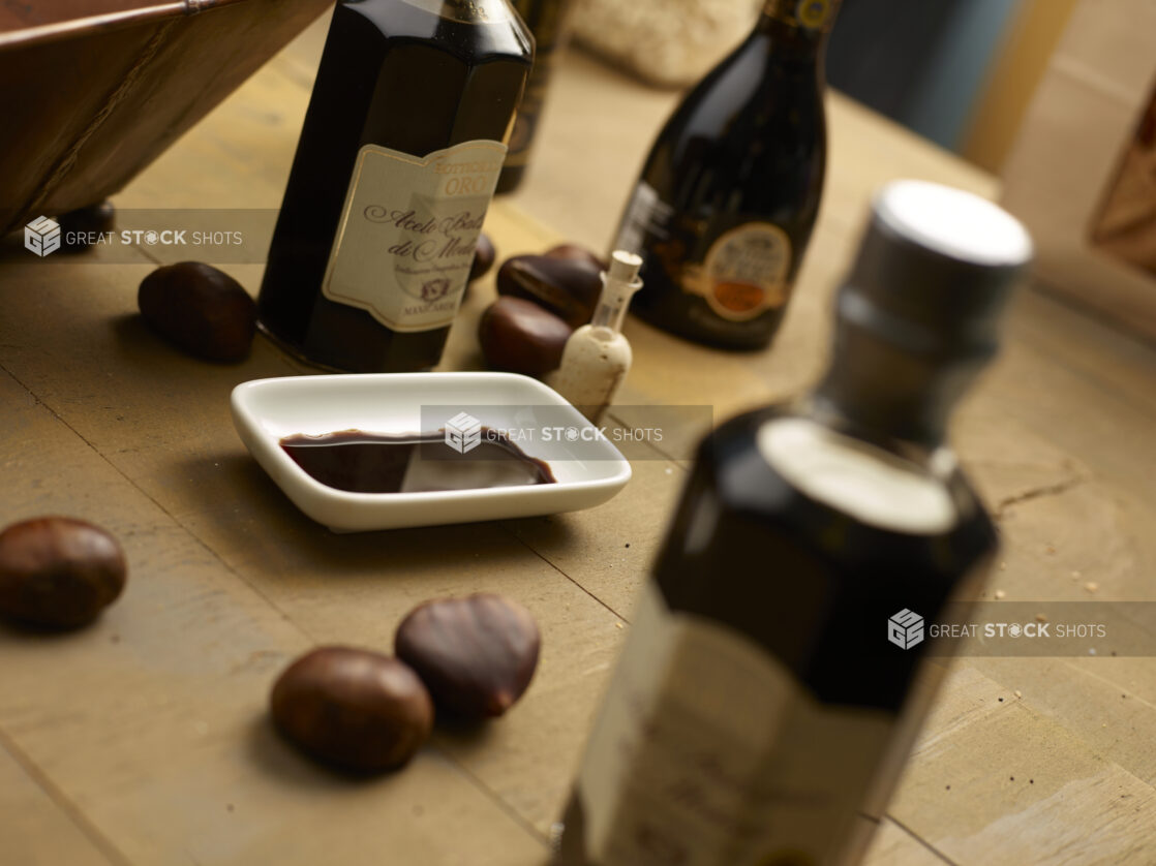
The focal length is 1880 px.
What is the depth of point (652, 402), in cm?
56.4
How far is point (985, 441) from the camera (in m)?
0.63
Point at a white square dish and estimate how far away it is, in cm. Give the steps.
Position in the image: (415, 411)
Opposite edges: (235, 425), (627, 463)
Size in the image = sqrt((627 - 235)^2 + (463 - 425)^2) = 394 px
Physical size: about 9.7 cm
Depth = focal length * physical size / size in the image = 1880 * 9.7 / 394 = 46.3 cm
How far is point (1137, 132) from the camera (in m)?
0.74
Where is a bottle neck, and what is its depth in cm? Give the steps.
Position in the image: (894, 377)
Opposite edges: (825, 375), (969, 382)
Size in the image = sqrt((969 - 825)^2 + (382 - 375)^2) = 144 px
Physical size: about 2.4 cm
Depth = focal length * physical size / size in the image = 1880 * 2.4 / 144 = 31.3 cm
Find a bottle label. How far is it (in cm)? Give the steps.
Position in the image: (412, 232)
Opposite edges: (368, 312), (467, 141)
Size in the image = sqrt((467 - 368)^2 + (312 - 141)^2) = 198 px
Physical size: about 5.1 cm
Depth = focal length * physical size / size in the image = 1880 * 5.1 / 198 = 48.4 cm
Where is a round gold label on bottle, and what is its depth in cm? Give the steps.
Position in the image: (747, 272)
Opposite edges: (721, 315), (774, 225)
Size in the image = sqrt((774 - 721)^2 + (315 - 225)^2) = 104 px
Physical size: about 3.3 cm
Depth = focal length * physical size / size in the image = 1880 * 3.3 / 104 = 59.7 cm
